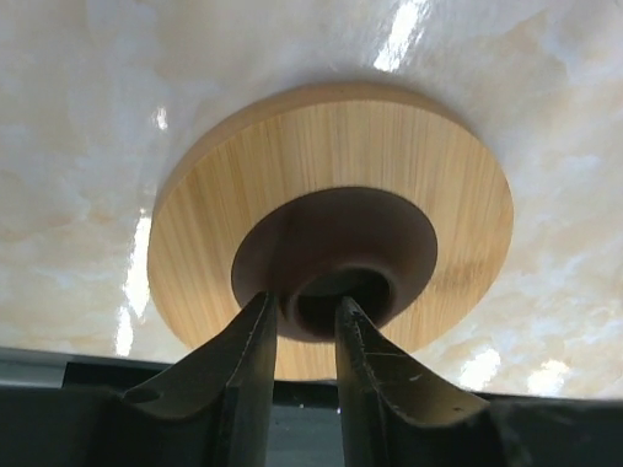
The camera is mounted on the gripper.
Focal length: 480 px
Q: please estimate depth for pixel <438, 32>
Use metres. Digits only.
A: 0.126
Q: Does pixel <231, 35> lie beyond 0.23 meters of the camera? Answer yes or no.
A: no
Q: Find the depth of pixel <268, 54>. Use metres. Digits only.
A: 0.123
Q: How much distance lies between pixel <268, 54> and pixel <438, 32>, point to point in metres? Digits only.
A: 0.044
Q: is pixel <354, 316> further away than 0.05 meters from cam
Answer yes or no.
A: yes
